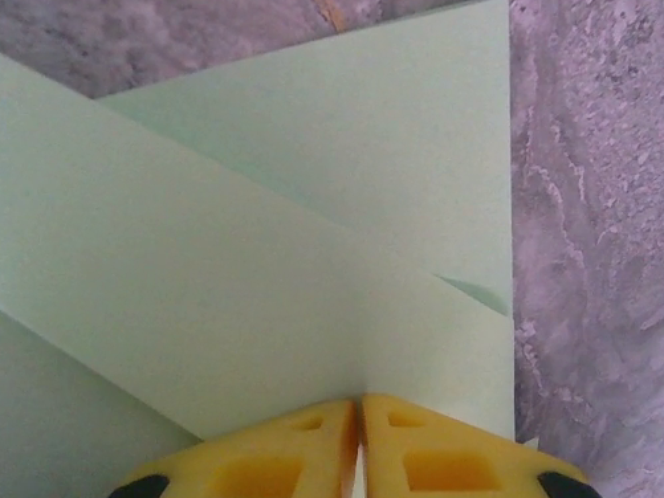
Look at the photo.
Q1. Could you estimate how far the spot at pixel (468, 147) is from the camera? Don't use digits.
A1. Nine centimetres

Q2. Could you estimate how far the spot at pixel (565, 413) is from the camera? Don't use digits.
A2. Fourteen centimetres

Q3. Could you estimate how far the spot at pixel (559, 227) is from the camera? Don't use digits.
A3. Eleven centimetres

Q4. Could you estimate how far the spot at pixel (45, 364) is from the camera? Don't use digits.
A4. Six centimetres

Q5. Could you estimate how far the spot at pixel (646, 285) is from the camera? Don't use digits.
A5. Fourteen centimetres

Q6. Could you estimate how far the spot at pixel (518, 436) is from the camera? Don't use digits.
A6. Thirteen centimetres

